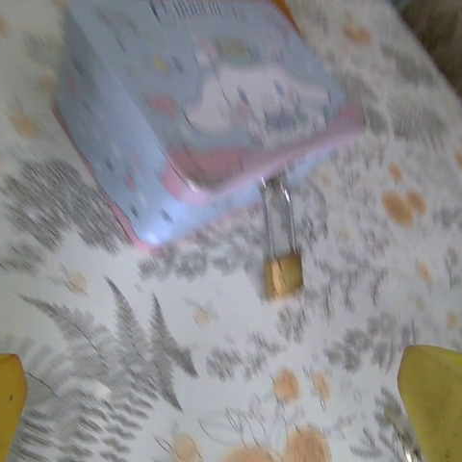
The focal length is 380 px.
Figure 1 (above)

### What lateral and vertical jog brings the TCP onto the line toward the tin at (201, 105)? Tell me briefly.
The move is 0.3 centimetres left and 4.6 centimetres up.

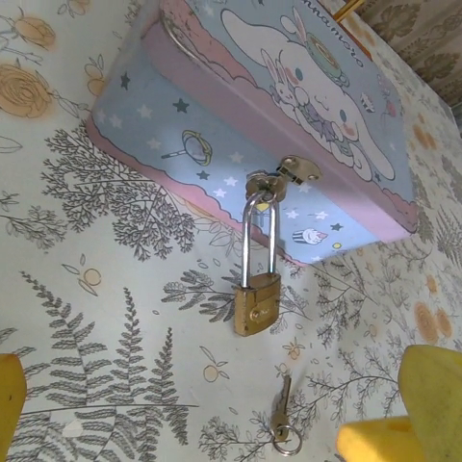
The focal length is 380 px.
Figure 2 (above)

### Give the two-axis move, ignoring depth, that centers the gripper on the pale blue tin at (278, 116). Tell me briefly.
2.9 centimetres right and 4.8 centimetres up.

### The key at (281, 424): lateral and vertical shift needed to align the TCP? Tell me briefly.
That's 3.9 centimetres right and 10.4 centimetres down.

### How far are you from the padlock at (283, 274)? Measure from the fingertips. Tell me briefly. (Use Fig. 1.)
Something like 15.5 centimetres.

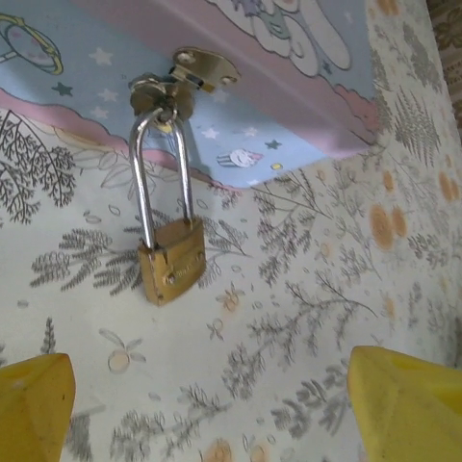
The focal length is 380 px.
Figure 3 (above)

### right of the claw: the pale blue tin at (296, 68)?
Yes

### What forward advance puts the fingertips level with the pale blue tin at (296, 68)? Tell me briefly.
6.1 centimetres or so.

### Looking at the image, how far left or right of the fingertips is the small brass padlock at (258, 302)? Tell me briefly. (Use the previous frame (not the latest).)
Around 2.6 centimetres right.

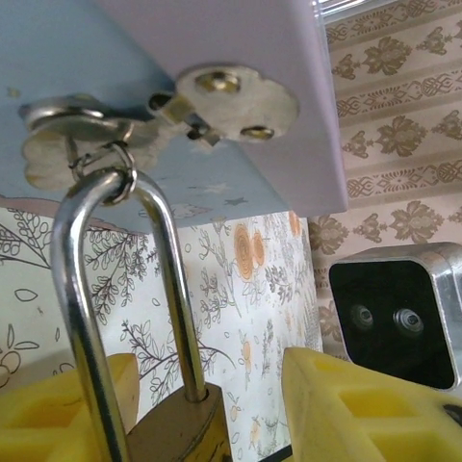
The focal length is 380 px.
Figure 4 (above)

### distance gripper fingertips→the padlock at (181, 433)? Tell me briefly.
The gap is 2.0 centimetres.

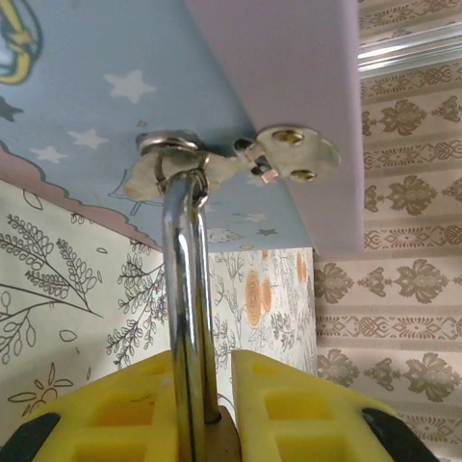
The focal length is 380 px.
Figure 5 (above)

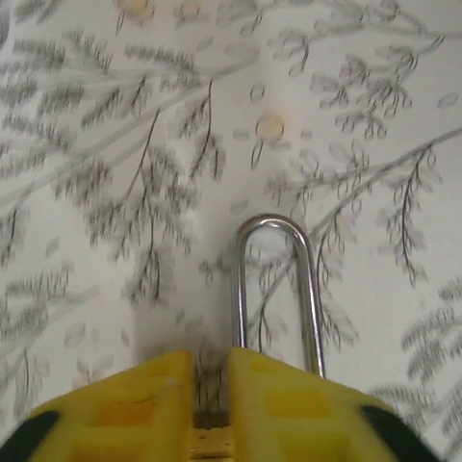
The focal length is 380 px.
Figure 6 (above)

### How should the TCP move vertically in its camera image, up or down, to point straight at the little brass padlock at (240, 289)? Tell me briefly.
The gripper should go up.

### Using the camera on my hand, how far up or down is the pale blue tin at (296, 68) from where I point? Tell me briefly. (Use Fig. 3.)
That's 6.7 centimetres up, gripper frame.

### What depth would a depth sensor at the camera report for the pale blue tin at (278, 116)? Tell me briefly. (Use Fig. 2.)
Approximately 15.3 centimetres.

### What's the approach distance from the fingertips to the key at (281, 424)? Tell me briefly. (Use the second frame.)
6.2 centimetres along the approach axis.

